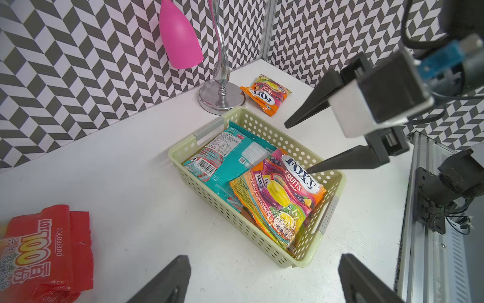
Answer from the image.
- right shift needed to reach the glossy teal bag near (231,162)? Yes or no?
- No.
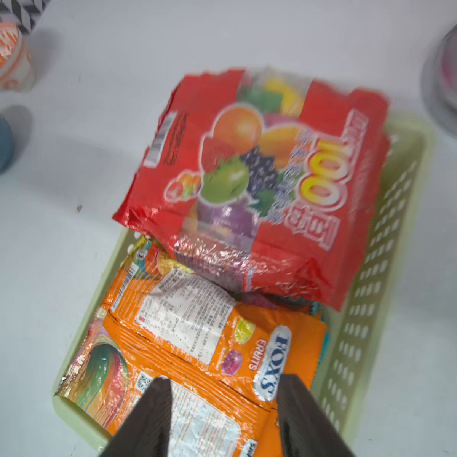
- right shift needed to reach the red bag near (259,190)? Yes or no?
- Yes.
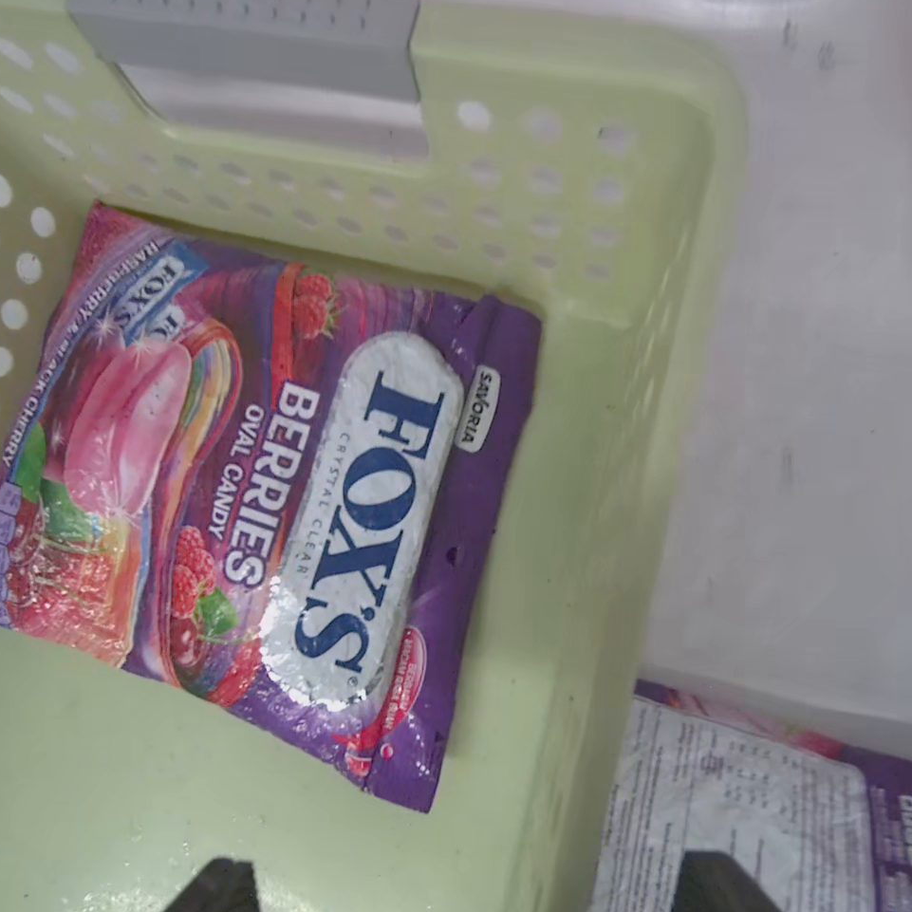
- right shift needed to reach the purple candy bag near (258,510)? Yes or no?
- No.
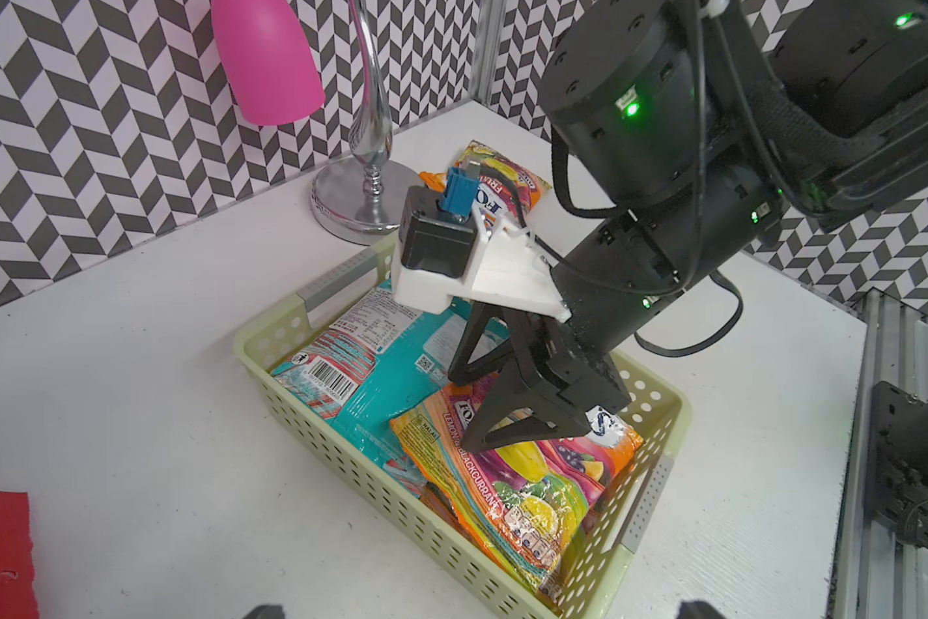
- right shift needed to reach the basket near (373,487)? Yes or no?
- No.
